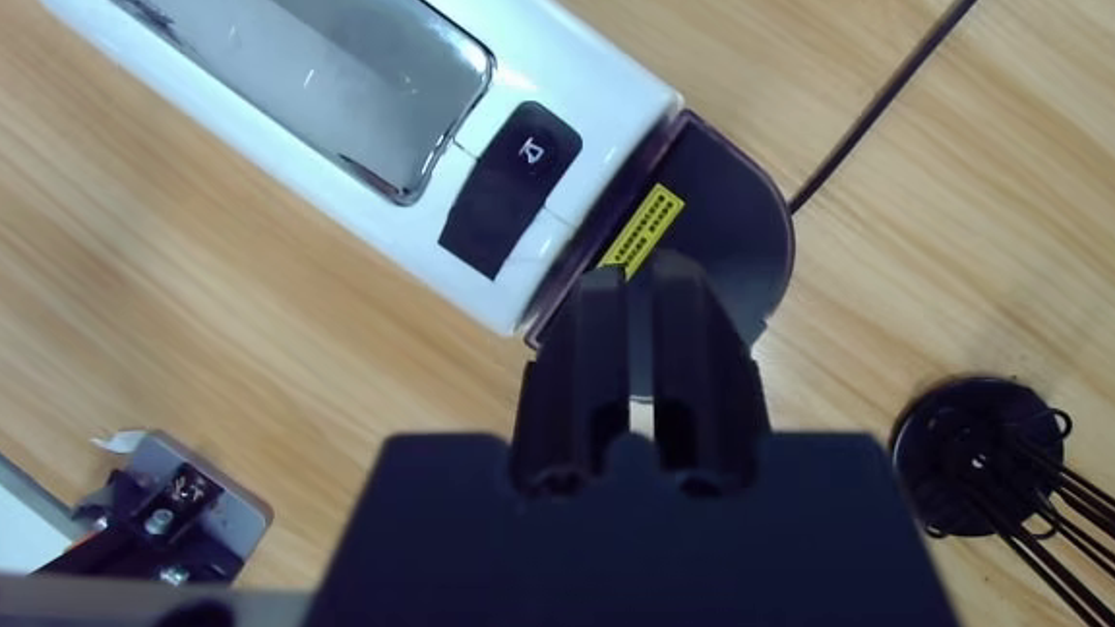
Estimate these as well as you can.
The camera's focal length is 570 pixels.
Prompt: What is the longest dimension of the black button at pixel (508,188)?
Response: 4.7 centimetres.

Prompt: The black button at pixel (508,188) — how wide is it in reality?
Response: 2.0 centimetres.

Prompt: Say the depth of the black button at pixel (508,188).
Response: 15.6 centimetres.

